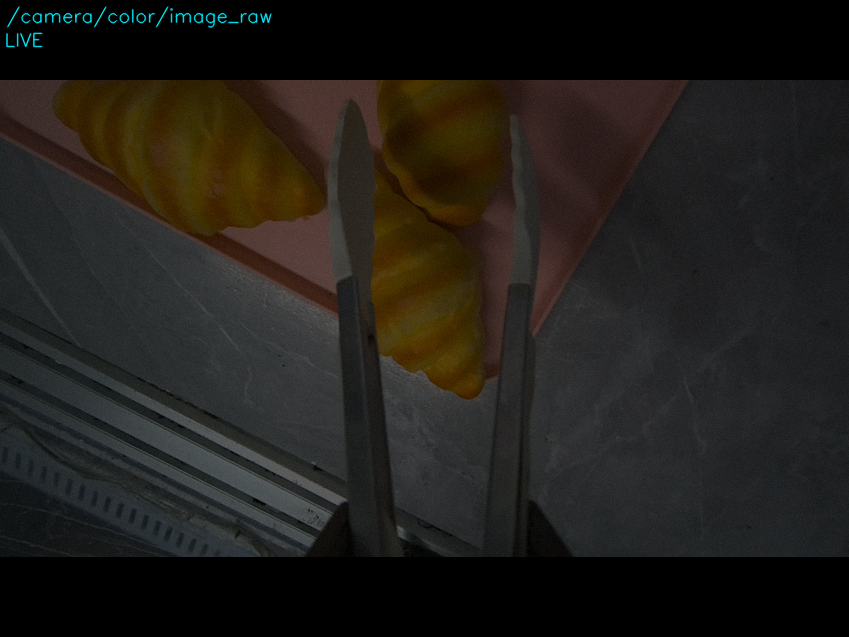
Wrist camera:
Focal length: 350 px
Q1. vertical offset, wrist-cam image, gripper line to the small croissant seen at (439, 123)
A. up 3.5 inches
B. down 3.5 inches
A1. A

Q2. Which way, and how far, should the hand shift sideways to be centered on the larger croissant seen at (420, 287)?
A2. Left 0.2 inches.

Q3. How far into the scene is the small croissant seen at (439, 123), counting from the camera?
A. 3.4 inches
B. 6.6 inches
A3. B

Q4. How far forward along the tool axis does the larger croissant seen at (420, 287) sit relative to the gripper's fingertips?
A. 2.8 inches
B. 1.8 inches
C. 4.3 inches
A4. C

